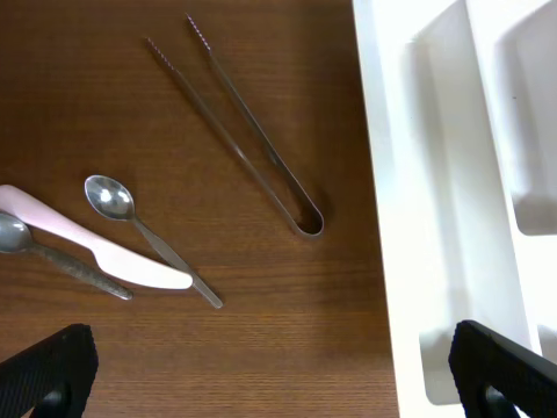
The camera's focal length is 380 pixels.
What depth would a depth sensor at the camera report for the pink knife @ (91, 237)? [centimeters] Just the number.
28.9
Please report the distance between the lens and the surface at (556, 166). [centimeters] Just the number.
30.5
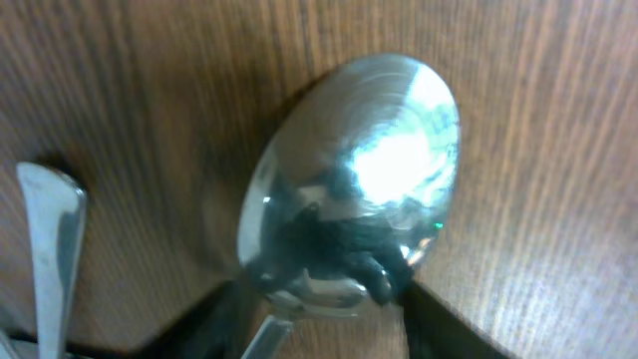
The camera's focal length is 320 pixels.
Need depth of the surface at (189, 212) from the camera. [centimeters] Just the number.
9.2
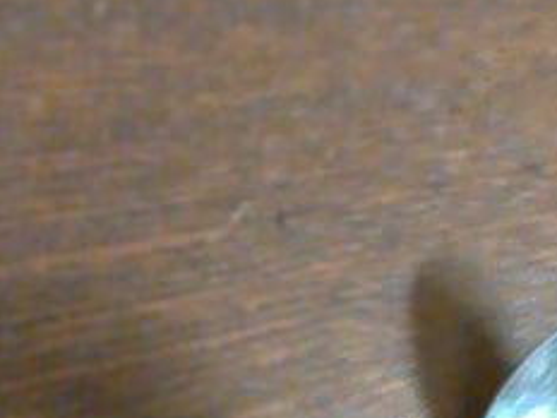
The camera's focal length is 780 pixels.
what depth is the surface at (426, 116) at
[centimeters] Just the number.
13.8
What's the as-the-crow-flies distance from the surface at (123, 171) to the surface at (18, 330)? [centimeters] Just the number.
2.6
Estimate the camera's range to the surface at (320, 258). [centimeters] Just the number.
12.5
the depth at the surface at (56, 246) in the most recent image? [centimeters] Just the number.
11.5
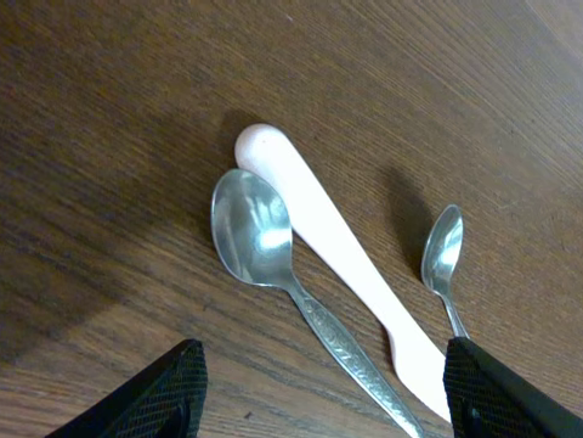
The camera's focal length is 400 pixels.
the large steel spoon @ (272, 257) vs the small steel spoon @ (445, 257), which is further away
small steel spoon
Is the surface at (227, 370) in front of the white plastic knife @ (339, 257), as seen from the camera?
Yes
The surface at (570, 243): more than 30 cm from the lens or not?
No
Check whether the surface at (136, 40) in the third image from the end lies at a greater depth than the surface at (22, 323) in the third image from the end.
No
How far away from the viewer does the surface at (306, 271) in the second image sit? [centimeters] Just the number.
7.6
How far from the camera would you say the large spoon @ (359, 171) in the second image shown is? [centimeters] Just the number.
6.9
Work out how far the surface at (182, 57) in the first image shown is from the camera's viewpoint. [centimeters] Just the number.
33.1
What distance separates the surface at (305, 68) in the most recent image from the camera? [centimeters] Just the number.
15.8
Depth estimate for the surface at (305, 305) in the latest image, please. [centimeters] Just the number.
14.0
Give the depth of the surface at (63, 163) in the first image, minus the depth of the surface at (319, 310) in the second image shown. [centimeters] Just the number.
22.4
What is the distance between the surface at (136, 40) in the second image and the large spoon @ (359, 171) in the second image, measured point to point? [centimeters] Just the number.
5.7
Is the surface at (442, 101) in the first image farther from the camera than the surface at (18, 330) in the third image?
Yes
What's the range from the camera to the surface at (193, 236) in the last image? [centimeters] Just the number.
12.8
